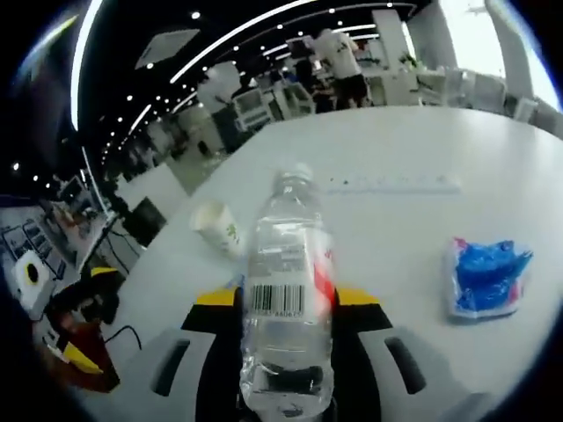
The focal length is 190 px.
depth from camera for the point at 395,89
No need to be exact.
6 feet
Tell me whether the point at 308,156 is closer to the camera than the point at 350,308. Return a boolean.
false
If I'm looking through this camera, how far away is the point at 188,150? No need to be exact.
15 feet
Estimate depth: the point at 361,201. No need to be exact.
1 foot
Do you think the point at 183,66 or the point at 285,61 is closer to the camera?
the point at 183,66
